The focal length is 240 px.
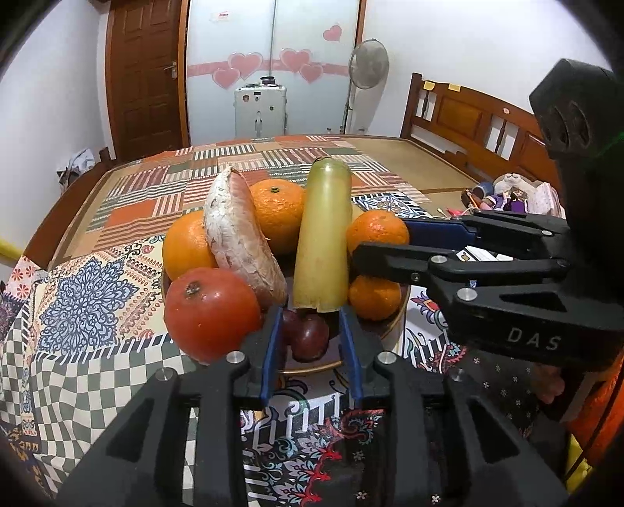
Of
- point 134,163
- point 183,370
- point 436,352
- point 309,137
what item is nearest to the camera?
point 183,370

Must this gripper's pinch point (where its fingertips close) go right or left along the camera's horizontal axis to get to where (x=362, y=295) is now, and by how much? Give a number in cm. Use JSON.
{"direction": "right", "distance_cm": 2.9}

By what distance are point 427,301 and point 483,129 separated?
1310 mm

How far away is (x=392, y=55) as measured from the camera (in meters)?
1.319

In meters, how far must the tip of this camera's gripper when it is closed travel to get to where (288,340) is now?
0.020

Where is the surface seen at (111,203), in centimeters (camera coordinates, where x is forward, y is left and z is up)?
(61.1, 71.2, 16.8)

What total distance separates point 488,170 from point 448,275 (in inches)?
53.06

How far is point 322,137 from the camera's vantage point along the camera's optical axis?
1.243m

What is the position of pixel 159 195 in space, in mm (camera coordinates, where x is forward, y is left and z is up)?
(657, 503, 184)

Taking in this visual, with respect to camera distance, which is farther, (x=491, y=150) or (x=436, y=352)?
(x=491, y=150)

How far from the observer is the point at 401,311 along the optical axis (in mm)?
143

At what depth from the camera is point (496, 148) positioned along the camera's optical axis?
910 millimetres

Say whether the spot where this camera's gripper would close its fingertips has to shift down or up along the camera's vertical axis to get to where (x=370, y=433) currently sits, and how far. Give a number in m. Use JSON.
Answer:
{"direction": "down", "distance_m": 0.068}

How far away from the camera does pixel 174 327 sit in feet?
0.290

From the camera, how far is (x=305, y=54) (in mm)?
1507

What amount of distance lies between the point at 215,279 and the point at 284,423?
8.8cm

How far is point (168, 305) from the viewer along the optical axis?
0.092m

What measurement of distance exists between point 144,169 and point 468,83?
5.702 ft

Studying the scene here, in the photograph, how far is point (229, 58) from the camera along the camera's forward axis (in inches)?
52.68

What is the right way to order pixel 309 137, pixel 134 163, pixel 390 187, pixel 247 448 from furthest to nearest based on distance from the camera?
1. pixel 309 137
2. pixel 134 163
3. pixel 390 187
4. pixel 247 448

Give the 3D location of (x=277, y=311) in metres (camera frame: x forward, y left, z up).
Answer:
(0.110, 0.017, -0.028)

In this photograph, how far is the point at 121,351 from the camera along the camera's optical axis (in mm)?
123

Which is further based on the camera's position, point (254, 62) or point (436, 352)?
point (254, 62)

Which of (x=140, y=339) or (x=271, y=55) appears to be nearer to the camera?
(x=140, y=339)

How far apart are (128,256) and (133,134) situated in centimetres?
261.1

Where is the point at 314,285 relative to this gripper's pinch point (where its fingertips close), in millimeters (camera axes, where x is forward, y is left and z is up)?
(3, -1, 16)

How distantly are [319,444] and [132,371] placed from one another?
0.428ft
